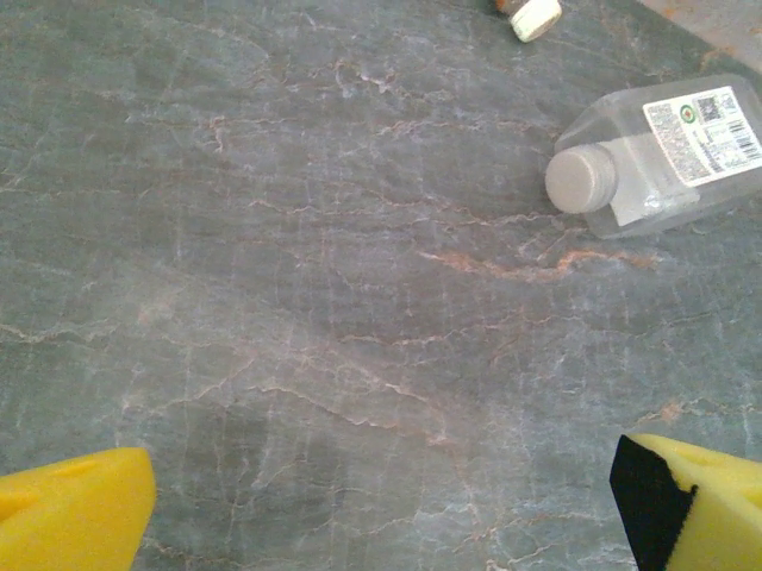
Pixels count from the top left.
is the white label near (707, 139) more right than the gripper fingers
Yes
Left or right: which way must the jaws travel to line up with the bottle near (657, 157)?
Right
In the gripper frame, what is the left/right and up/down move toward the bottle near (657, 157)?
Right 0.164 m, up 0.021 m
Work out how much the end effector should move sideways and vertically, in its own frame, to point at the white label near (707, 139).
Right 0.208 m, up 0.027 m
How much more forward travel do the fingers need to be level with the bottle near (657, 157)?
0.216 m
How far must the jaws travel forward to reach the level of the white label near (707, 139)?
0.242 m
